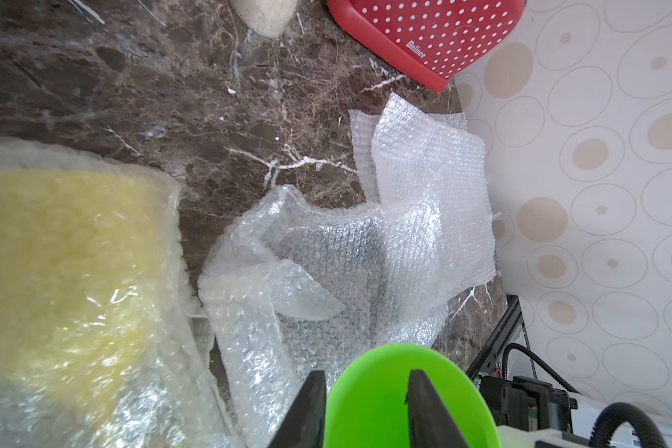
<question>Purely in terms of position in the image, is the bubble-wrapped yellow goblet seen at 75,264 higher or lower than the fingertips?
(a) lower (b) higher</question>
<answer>b</answer>
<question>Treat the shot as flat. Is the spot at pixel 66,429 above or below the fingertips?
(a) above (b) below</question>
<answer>b</answer>
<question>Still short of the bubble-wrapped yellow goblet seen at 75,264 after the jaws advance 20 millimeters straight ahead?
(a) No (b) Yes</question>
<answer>b</answer>
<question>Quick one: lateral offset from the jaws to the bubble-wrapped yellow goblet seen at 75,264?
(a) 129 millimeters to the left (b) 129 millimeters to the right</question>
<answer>a</answer>
